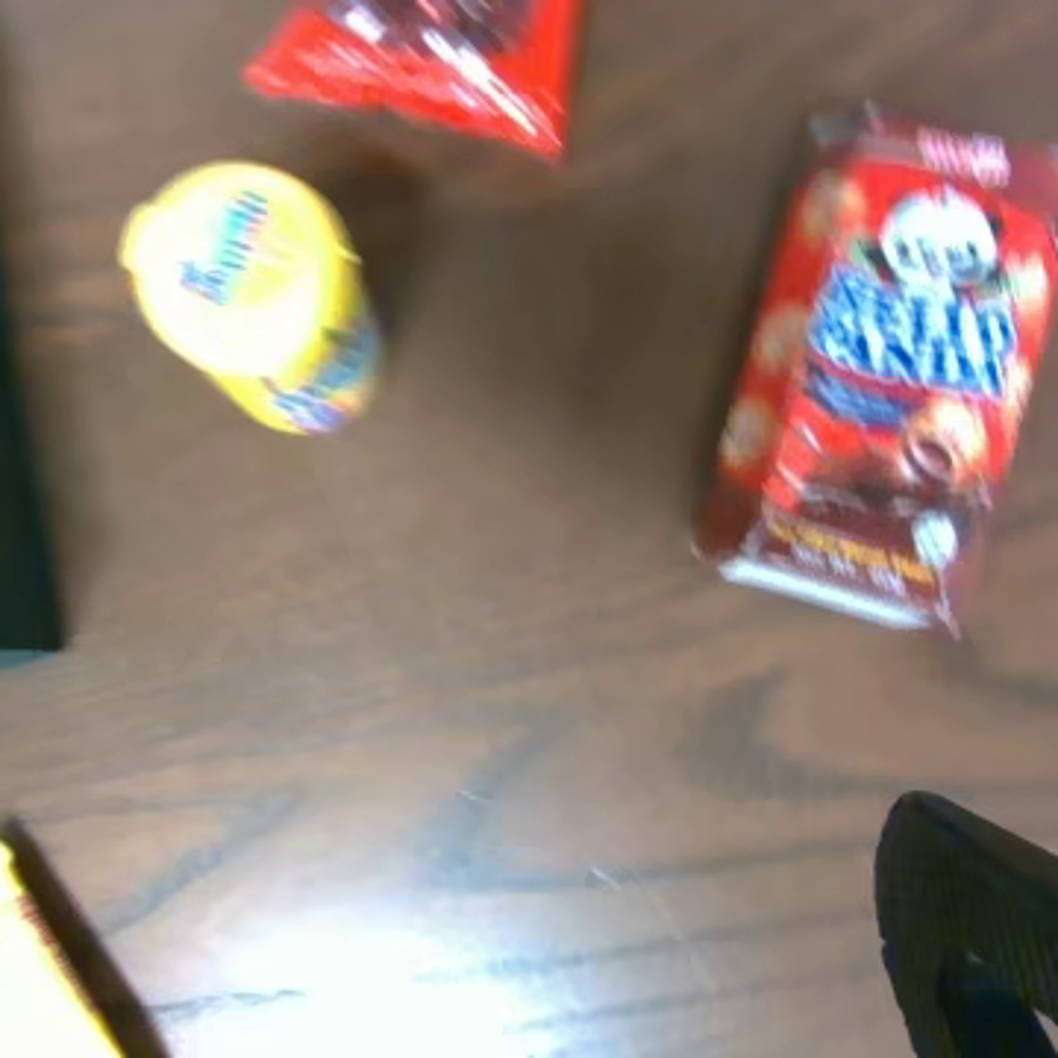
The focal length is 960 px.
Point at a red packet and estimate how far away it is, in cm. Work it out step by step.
Position in the image: (909, 304)
Edges: (821, 603), (961, 133)
Apparent span = sqrt((961 - 821)^2 + (603 - 133)^2) = 490 px
Real span: about 14.2 cm
Depth = focal length * real span / apparent span = 960 * 14.2 / 490 = 27.8 cm
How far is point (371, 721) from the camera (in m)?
0.316
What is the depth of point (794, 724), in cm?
29.8
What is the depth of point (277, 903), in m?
0.311
